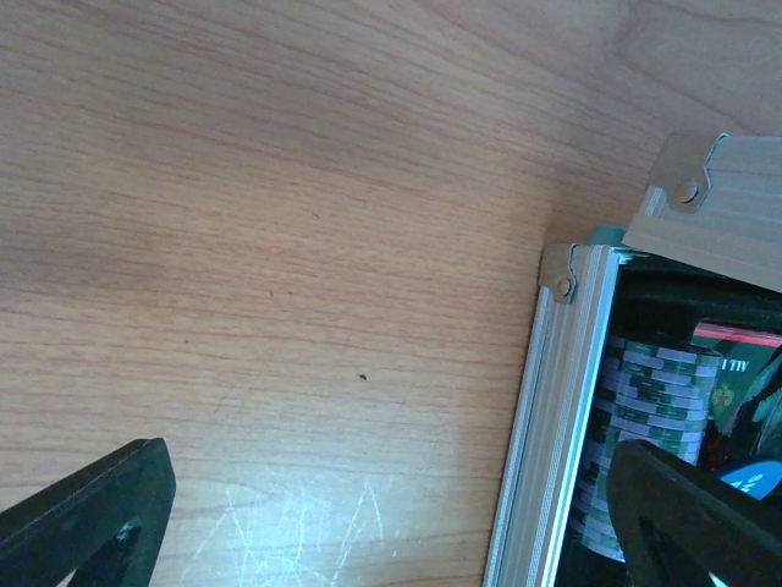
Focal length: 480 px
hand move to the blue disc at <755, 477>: Right 147 millimeters, then down 74 millimeters, then forward 70 millimeters
